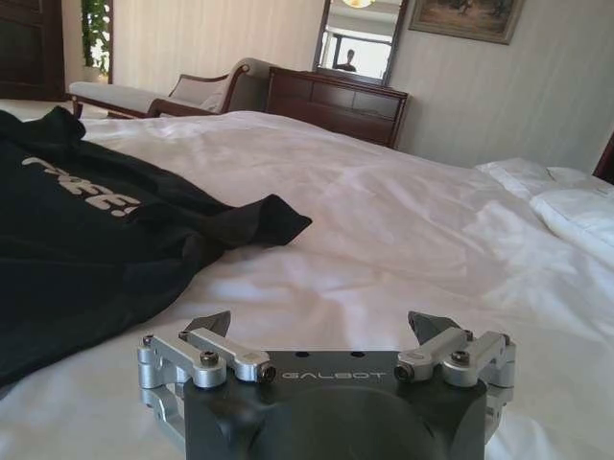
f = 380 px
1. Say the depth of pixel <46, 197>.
Approx. 40.9 cm
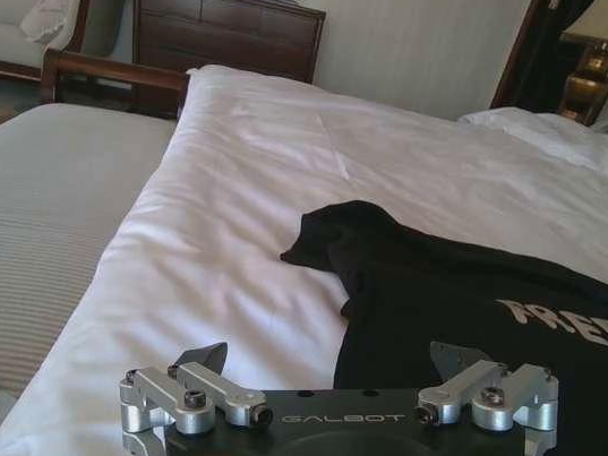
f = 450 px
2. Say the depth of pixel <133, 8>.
Approx. 273.8 cm
